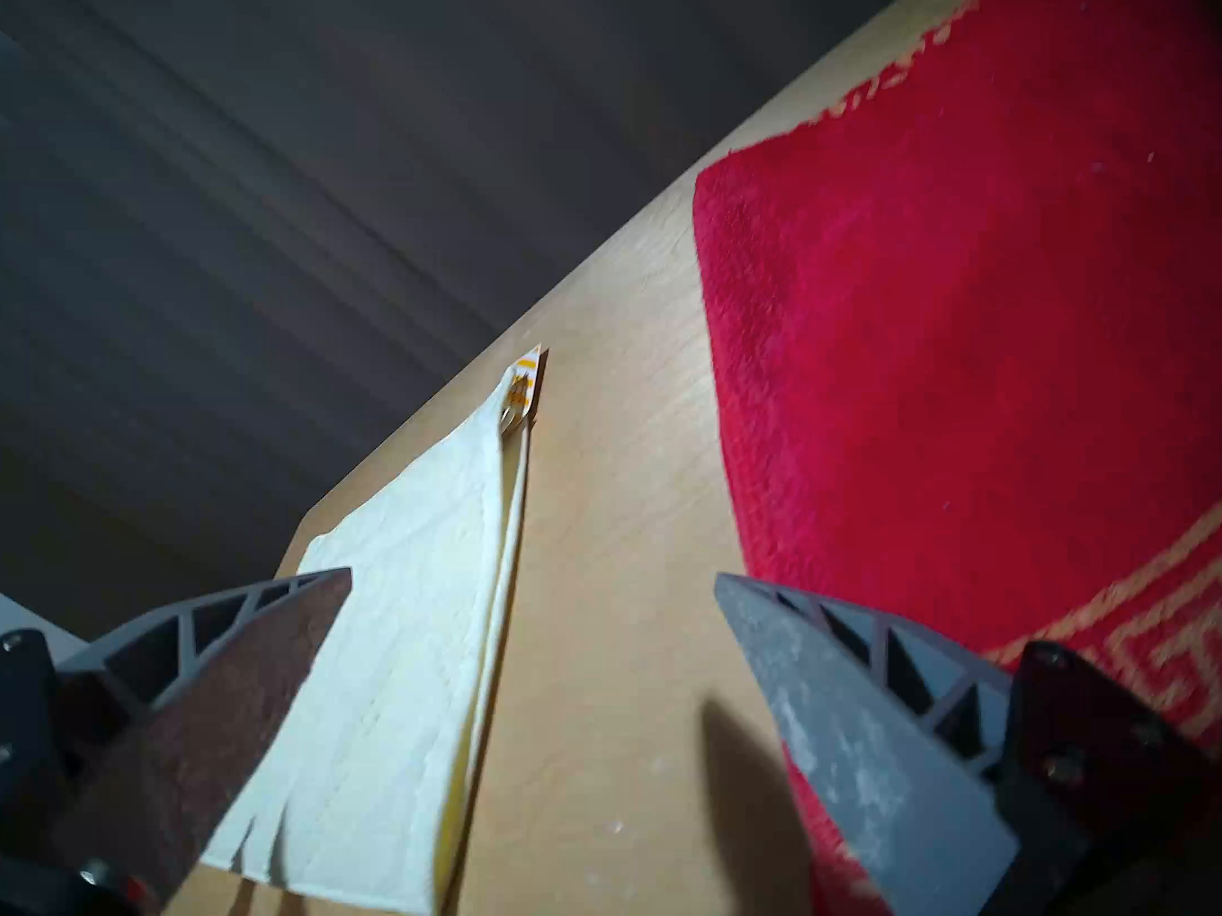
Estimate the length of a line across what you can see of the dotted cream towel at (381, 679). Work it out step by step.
True span ≈ 29.7 cm
Edge pixels: (318, 896), (454, 430)
Span in pixels = √((454 - 318)² + (896 - 430)²) = 485 px
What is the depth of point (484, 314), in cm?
113.1
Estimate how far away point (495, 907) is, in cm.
16.4
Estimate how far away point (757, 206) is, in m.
0.252
